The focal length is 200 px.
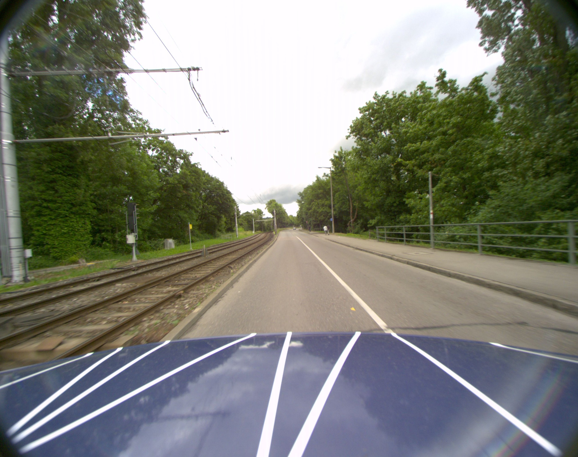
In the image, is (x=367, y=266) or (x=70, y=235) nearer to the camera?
(x=367, y=266)

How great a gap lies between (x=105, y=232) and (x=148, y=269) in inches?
332

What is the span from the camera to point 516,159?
32.3ft

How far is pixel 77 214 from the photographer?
1141 cm

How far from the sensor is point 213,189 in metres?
33.0

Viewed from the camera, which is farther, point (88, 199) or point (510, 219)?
point (88, 199)

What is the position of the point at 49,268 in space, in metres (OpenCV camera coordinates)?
(-12.46, 1.96, 10.49)

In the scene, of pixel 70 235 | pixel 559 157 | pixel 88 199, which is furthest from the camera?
pixel 88 199

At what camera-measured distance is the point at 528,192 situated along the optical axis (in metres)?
8.54

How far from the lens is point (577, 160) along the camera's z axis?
921cm

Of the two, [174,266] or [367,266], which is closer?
[367,266]

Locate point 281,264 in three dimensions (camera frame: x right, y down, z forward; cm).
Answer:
(-41, 156, 950)

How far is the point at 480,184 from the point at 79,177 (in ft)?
75.3

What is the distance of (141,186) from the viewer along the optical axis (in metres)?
16.3

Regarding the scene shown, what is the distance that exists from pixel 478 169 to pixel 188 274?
53.2 feet

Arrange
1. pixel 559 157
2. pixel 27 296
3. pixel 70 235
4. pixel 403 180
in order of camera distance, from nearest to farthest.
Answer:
1. pixel 27 296
2. pixel 559 157
3. pixel 70 235
4. pixel 403 180

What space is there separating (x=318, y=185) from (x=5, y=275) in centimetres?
3833

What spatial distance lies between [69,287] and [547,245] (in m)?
16.9

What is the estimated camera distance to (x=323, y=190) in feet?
147

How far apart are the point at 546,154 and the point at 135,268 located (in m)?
20.6

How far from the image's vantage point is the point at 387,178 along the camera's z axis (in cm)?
1976

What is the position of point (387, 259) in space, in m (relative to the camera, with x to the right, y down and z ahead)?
(4.39, 1.30, 9.15)

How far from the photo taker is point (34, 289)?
691 cm
